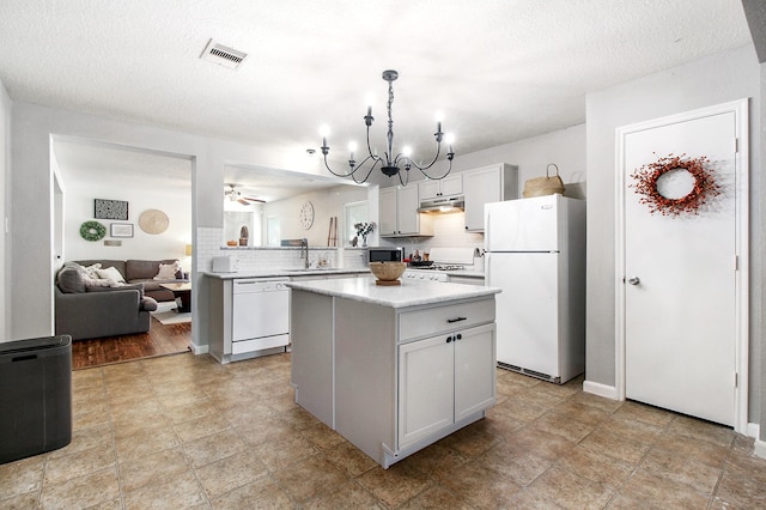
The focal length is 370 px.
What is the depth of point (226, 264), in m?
3.96
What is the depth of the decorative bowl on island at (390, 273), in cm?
245.9
